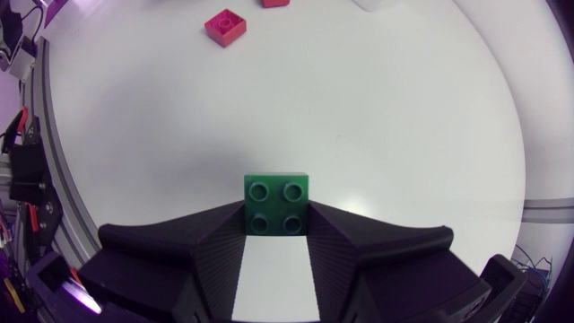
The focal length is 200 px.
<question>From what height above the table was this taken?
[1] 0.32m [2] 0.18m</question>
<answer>2</answer>
